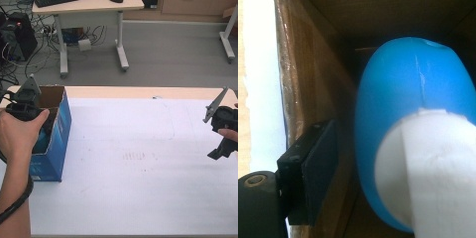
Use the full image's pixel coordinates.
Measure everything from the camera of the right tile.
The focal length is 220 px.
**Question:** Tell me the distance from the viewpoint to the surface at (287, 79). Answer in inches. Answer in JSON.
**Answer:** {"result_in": 3.3}

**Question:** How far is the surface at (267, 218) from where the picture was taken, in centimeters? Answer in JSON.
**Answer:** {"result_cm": 5.3}

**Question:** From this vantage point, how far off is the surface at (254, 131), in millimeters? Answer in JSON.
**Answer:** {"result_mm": 271}

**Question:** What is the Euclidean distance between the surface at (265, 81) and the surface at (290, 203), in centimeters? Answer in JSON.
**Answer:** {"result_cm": 22.1}

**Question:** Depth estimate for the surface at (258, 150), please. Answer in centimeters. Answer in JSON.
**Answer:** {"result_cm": 27.3}

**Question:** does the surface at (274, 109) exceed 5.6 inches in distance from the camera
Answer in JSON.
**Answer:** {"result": true}

